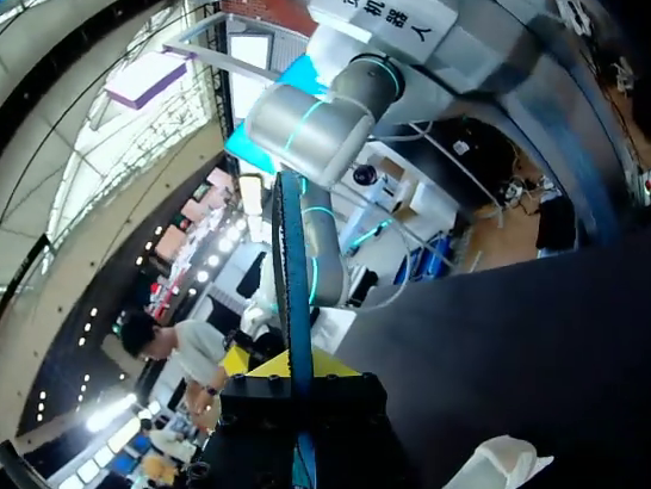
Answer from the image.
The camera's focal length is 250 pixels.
> Q: distance between the insole at (292, 260) and the spot at pixel (284, 50)? Measure in m.
3.0 metres
> Need the closer of the insole at (292, 260) and the spot at pixel (233, 168) to the camera.
The insole at (292, 260)
> What distance is the spot at pixel (218, 149) from the camera at? Measure in m.
6.0 metres
